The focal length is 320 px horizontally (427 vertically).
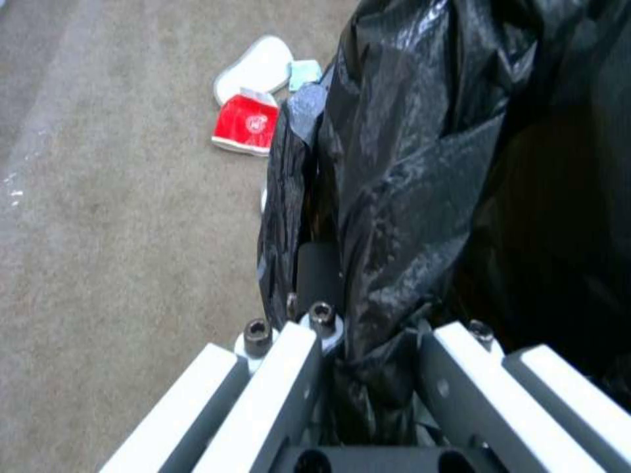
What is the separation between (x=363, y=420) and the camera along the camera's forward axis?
92mm

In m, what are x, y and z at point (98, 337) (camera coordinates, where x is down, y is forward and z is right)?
(0.111, 0.451, -0.307)

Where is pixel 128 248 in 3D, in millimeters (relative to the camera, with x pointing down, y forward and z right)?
(18, 529, -310)

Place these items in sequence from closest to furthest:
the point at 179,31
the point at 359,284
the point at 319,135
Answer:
the point at 359,284 → the point at 319,135 → the point at 179,31

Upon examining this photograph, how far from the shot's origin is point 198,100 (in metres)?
0.752

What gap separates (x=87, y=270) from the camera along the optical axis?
0.498 m

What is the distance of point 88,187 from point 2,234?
0.129 metres

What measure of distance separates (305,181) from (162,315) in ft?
1.442

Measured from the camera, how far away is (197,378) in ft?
0.246

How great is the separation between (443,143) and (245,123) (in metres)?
0.640

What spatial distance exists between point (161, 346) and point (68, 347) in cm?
12.2

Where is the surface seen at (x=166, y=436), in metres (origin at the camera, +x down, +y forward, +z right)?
(0.030, 0.062, -0.029)

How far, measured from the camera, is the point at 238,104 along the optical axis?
2.241 ft

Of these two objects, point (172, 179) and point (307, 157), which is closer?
point (307, 157)

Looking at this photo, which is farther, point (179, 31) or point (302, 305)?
point (179, 31)

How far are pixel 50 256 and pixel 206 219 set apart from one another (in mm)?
239

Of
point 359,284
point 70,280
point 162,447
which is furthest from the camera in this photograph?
point 70,280

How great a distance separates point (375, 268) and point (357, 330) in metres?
0.014

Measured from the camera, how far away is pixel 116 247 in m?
0.527

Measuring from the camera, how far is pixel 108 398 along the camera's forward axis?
1.360ft

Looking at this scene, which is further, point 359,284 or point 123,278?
point 123,278

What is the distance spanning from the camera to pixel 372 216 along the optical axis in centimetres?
8.5

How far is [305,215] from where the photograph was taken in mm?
121
